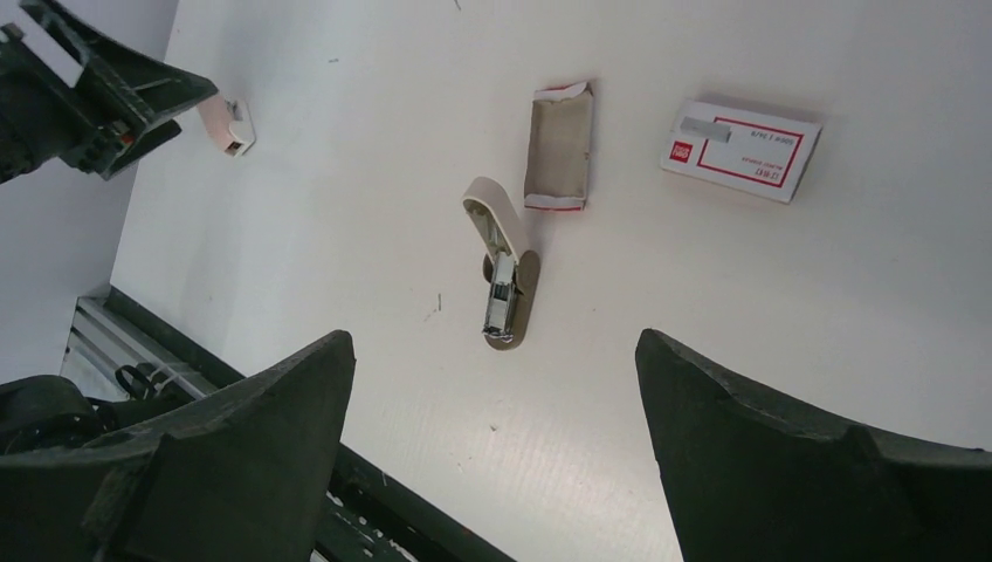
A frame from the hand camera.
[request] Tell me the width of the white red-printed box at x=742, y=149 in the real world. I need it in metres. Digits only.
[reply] 0.038
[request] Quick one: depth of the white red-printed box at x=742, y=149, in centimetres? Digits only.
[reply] 25.1
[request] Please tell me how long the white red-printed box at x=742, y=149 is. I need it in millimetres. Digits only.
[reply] 66
